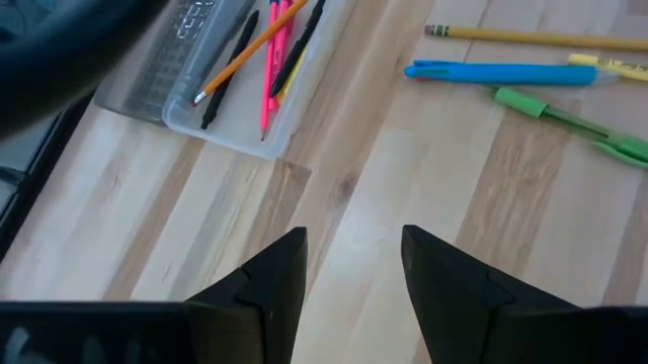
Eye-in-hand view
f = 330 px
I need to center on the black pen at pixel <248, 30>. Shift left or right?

Left, judging by the image.

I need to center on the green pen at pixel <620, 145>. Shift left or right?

Right, judging by the image.

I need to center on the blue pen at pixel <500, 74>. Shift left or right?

Right, judging by the image.

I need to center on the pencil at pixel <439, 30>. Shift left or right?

Right, judging by the image.

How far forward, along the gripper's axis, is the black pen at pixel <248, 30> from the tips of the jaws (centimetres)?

29.5 cm or so.

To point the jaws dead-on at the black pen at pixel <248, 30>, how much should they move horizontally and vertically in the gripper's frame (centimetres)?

Shift 9.6 cm left and 9.2 cm up.

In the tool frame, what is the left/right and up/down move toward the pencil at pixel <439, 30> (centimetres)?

The in-plane displacement from the gripper axis to the pencil at pixel <439, 30> amounts to 8.8 cm right and 8.5 cm up.

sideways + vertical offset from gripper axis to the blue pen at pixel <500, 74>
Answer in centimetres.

The gripper should go 12.3 cm right and 5.0 cm up.

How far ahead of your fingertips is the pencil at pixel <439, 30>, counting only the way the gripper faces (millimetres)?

Around 218 mm forward.

